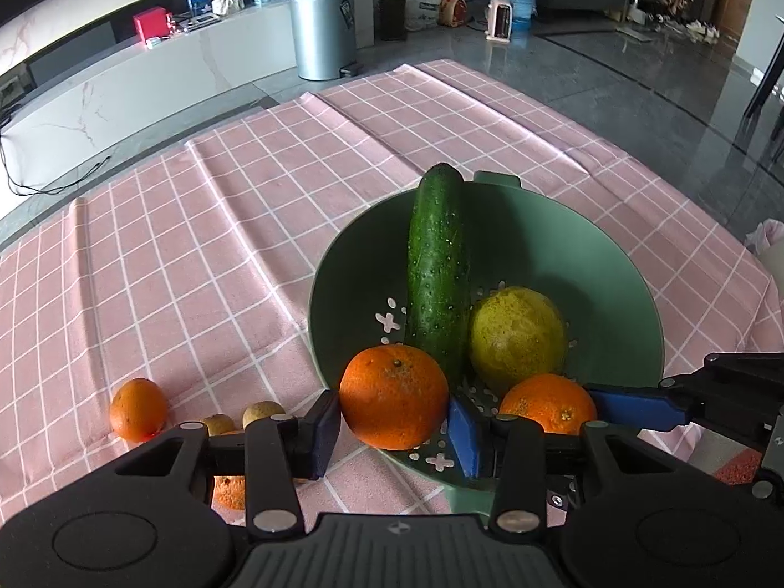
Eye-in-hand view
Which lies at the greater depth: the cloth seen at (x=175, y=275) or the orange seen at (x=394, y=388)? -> The cloth.
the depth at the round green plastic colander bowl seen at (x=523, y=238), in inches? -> 11.0 inches.
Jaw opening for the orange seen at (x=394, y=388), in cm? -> 3.8 centimeters.
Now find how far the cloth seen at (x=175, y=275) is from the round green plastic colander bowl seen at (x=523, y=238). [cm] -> 28.6 centimeters.
